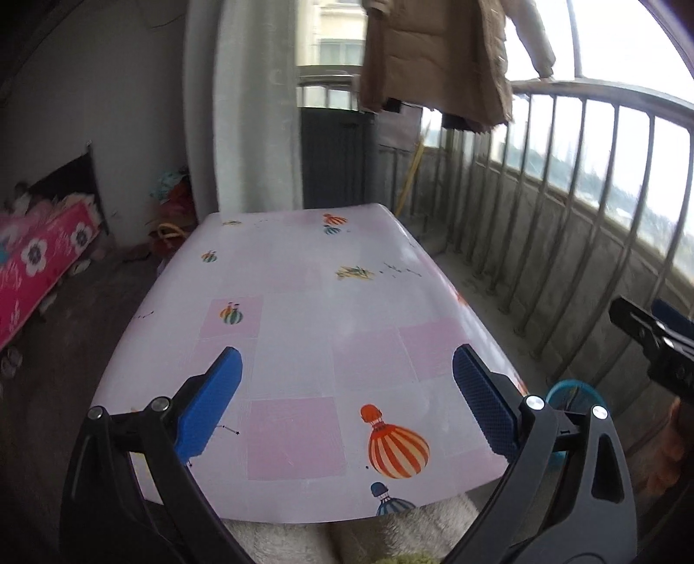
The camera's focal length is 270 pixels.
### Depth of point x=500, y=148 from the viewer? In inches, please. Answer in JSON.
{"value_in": 42.0}

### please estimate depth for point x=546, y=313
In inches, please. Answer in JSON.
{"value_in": 35.1}

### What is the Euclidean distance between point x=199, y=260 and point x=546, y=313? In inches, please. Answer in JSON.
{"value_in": 48.7}

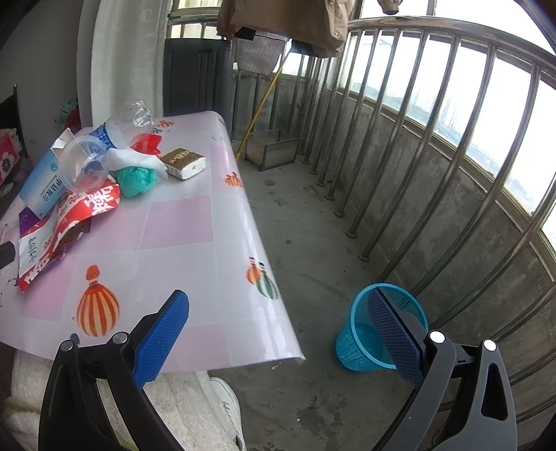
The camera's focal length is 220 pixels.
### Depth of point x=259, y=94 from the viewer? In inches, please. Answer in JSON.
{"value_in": 58.8}

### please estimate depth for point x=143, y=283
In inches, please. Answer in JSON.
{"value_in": 7.8}

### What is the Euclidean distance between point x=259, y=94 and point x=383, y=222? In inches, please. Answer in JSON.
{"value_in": 52.3}

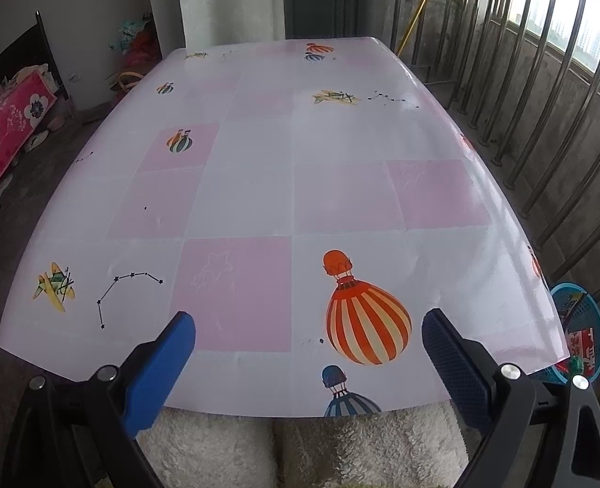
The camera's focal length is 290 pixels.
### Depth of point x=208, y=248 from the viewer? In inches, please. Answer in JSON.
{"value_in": 9.3}

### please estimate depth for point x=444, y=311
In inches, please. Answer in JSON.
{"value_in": 7.6}

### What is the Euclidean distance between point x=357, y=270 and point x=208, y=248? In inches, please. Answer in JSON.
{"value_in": 4.9}

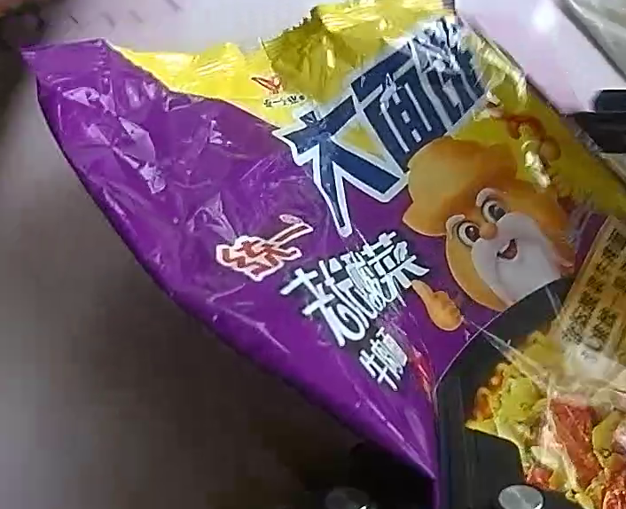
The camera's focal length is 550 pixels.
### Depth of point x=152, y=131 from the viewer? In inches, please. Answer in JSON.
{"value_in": 4.3}

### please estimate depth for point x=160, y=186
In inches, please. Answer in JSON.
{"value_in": 4.0}

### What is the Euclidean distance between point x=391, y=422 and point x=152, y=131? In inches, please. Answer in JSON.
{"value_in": 3.0}

